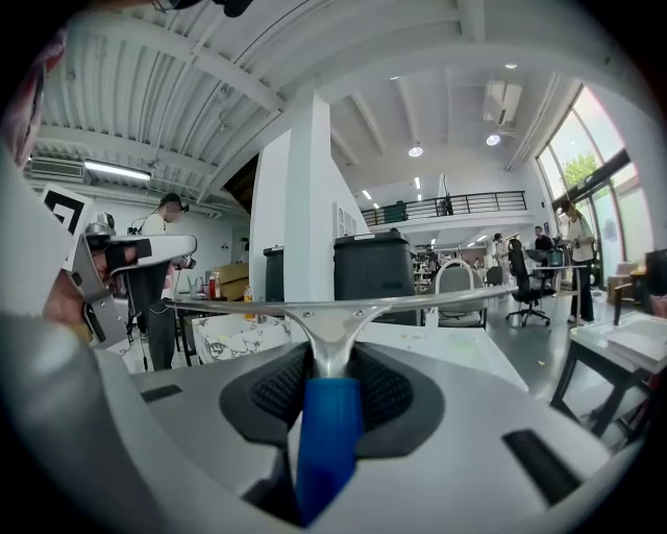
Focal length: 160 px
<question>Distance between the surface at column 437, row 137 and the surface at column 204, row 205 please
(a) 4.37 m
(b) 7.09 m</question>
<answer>(b)</answer>
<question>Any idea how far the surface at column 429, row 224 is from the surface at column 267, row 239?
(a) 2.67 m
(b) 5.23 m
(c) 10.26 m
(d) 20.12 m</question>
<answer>(b)</answer>
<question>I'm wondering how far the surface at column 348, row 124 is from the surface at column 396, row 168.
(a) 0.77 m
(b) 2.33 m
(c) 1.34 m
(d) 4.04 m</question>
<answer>(b)</answer>
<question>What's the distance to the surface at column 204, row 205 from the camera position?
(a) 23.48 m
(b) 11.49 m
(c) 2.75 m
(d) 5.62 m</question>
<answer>(c)</answer>
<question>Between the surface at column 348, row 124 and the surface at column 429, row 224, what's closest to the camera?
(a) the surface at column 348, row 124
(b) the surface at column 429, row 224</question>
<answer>(a)</answer>
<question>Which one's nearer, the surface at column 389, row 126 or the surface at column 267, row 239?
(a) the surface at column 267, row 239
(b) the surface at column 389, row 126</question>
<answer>(a)</answer>
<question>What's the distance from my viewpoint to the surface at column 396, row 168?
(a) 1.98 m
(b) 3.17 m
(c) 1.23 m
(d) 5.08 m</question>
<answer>(d)</answer>
